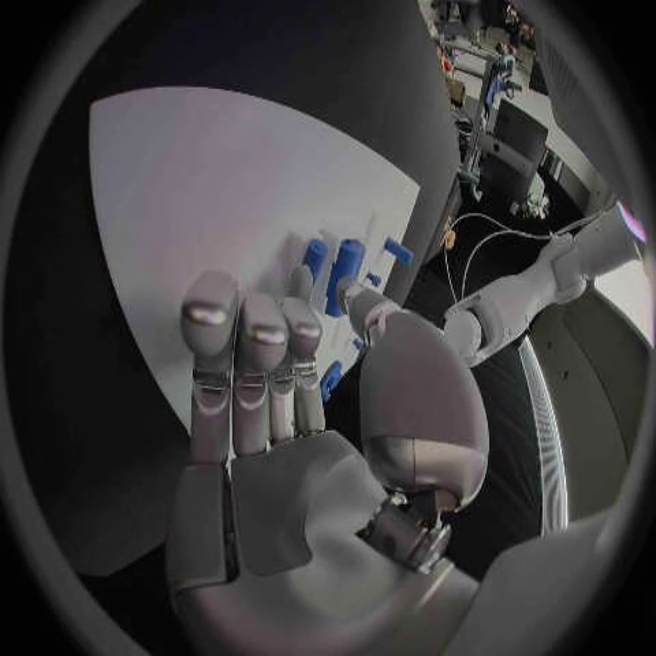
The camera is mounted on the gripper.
Query: By what amount is pixel [402, 151] deeper than pixel [294, 182]? Tell me briefly.
Result: The gap is 6.9 cm.
Query: What's the depth of pixel [387, 261] in this frame? Tell me briefly.
Result: Approximately 30.2 cm.
Query: Pixel [433, 269] further away than pixel [323, 215]?
Result: Yes
Query: How far away from the viewer does the blue cylinder at [346, 267] sit? Tell me briefly.
Result: The depth is 15.0 cm.
Query: So how far away from us is pixel [172, 366] in this picture? Tell me briefly.
Result: Estimated at 9.6 cm.
Query: In this picture, how far from the camera is pixel [347, 186]? Tell me briefly.
Result: About 13.9 cm.
